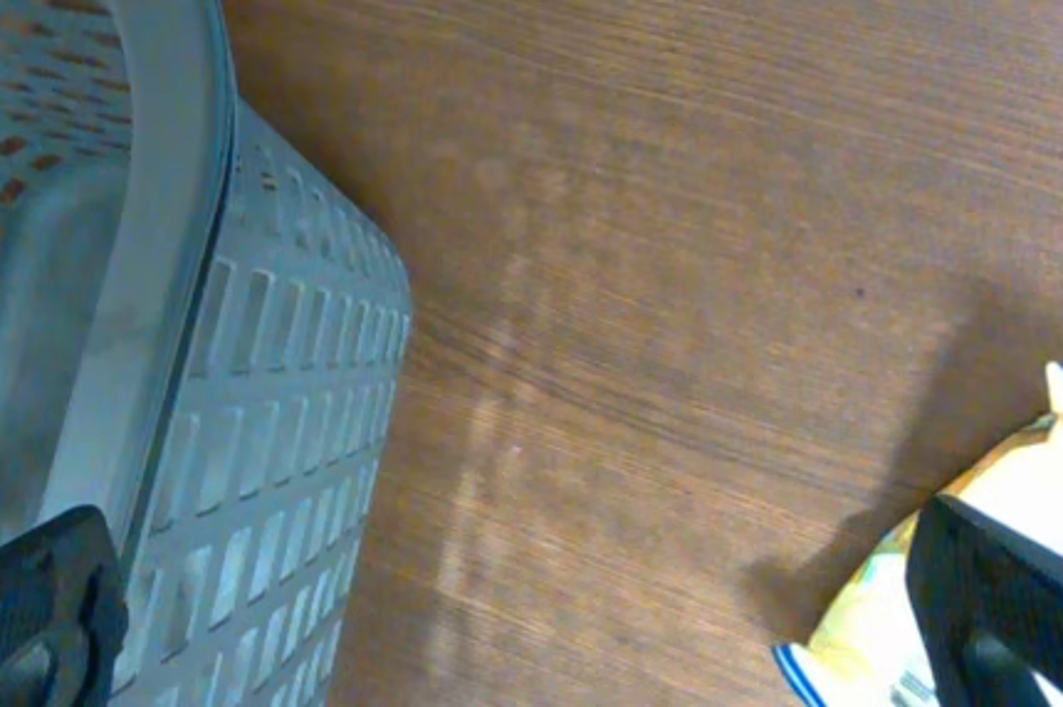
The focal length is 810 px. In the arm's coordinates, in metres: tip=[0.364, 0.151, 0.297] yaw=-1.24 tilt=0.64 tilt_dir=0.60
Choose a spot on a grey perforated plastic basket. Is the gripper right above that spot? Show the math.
Grey perforated plastic basket: at (67, 310)
Spot straight below the gripper: (643, 430)
Gap right in the picture ≈ -0.306 m
Gap up in the picture ≈ 0.060 m
Picture right, in the arm's axes = (cos(yaw), sin(yaw)) = (cos(-1.24), sin(-1.24)) = (0.325, -0.946)
Picture up, in the arm's axes = (-sin(yaw), cos(yaw)) = (0.946, 0.325)
Move = gap right * picture right + gap up * picture up = -0.306 * (0.325, -0.946) + 0.060 * (0.946, 0.325) = (-0.043, 0.309) m
New position = tip + move = (0.364, 0.151) + (-0.043, 0.309) = (0.321, 0.460) m
Length of the move = sqrt((-0.043)^2 + 0.309^2) = 0.312 m
Lined up (within 0.02 m)? 0.312 >= 0.02, so no
